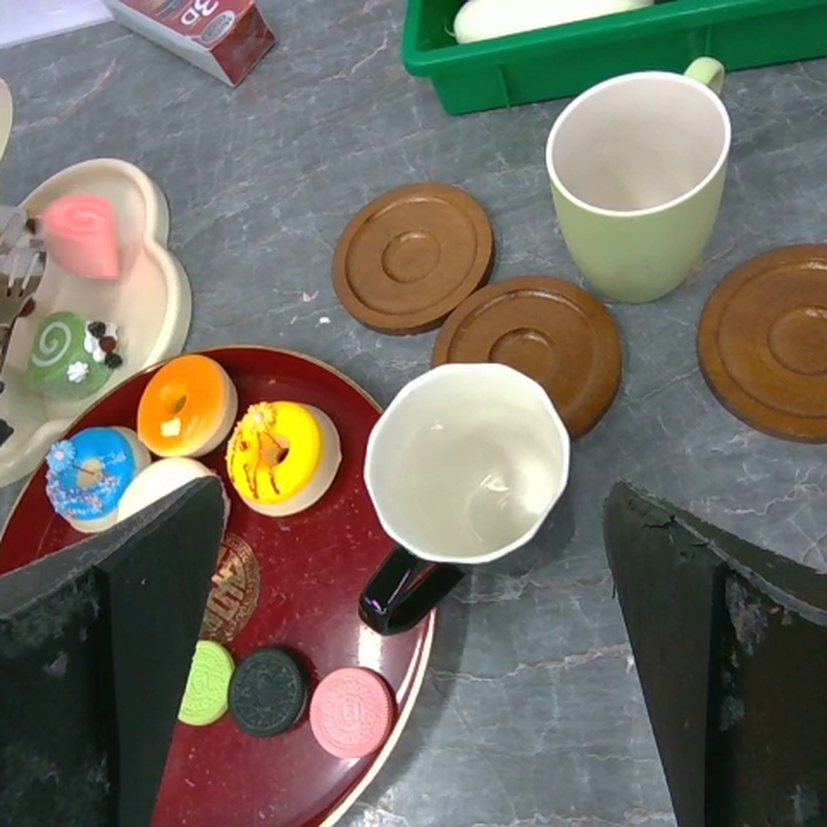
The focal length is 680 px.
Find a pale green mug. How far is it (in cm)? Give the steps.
Location: (638, 181)
Edges: (638, 73), (638, 302)
Size in pixels = 302 − 73 = 229 px
Physical size ≈ 11.7 cm
Depth = focal length × physical size / size in pixels = 680 × 11.7 / 229 = 34.7 cm
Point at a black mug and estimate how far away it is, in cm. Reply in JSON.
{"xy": [466, 467], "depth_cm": 34.2}
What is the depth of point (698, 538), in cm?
10.5
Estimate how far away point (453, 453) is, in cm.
32.8
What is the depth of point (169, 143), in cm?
56.6
